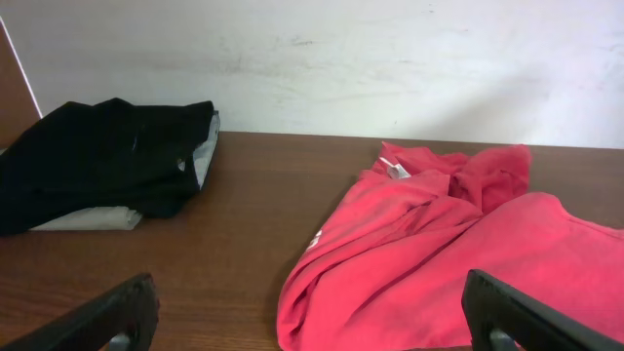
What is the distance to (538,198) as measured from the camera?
389 millimetres

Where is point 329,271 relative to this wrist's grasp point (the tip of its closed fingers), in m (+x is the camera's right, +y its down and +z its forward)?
(0.015, 0.053, 0.192)

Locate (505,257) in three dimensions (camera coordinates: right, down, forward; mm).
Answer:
(193, 82, 316)

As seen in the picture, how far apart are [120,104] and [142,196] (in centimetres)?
28.6

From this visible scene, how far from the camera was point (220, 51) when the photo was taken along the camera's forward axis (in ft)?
1.827

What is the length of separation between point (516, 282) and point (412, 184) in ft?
0.501

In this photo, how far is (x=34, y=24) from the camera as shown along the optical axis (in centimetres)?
54.5

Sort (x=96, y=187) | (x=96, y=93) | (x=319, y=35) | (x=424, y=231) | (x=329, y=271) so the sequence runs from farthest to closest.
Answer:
(x=96, y=93) → (x=319, y=35) → (x=96, y=187) → (x=424, y=231) → (x=329, y=271)

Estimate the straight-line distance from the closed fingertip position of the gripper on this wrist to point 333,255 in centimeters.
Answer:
21.6

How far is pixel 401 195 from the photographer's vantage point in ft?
1.273

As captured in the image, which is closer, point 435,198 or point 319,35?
point 435,198

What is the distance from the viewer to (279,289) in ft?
0.997

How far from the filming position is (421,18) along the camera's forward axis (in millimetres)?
520

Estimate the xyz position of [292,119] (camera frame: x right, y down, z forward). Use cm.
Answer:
(-4.0, -11.0, 61.5)

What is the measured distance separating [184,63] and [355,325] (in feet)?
1.719

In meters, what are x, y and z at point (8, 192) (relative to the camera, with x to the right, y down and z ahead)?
(-0.350, 0.019, 0.359)

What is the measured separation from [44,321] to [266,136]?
1.387 feet

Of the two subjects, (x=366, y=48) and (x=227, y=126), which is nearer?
(x=366, y=48)

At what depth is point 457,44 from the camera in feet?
1.767

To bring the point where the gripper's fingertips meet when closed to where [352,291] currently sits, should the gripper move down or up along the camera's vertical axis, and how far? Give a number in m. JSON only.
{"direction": "down", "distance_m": 0.066}

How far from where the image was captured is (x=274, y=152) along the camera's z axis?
0.555 metres

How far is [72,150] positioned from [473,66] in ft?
2.130

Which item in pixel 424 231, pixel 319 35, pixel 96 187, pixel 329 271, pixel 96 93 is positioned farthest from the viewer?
pixel 96 93

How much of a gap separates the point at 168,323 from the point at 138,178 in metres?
0.184

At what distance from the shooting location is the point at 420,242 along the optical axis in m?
0.320

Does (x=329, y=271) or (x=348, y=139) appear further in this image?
(x=348, y=139)

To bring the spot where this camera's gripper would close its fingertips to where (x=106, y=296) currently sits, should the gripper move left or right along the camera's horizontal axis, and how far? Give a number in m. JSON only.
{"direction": "left", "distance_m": 0.049}
